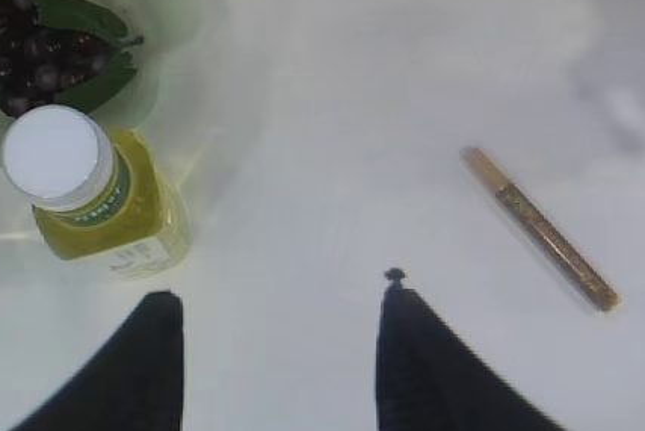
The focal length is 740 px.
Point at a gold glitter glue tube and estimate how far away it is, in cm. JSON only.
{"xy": [496, 180], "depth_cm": 48.8}
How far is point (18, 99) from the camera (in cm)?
46.8
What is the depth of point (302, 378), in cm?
46.2
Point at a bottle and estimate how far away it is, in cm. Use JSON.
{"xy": [95, 191], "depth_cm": 30.4}
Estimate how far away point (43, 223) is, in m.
0.35
